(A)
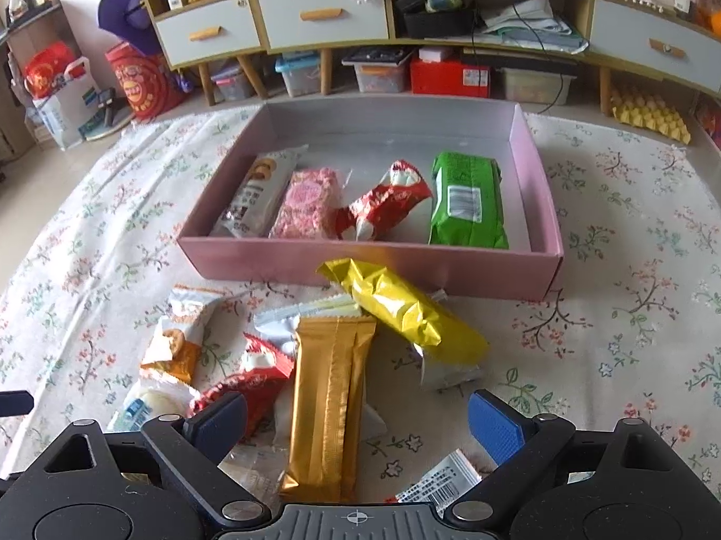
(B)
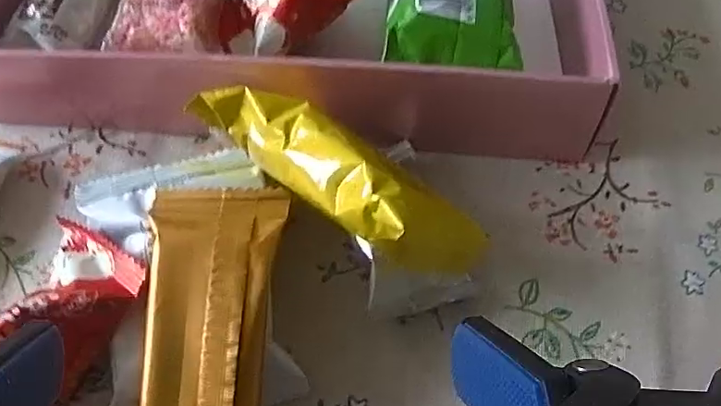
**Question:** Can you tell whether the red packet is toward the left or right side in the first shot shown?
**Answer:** Left.

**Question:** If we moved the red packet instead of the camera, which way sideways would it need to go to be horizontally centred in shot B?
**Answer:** Right.

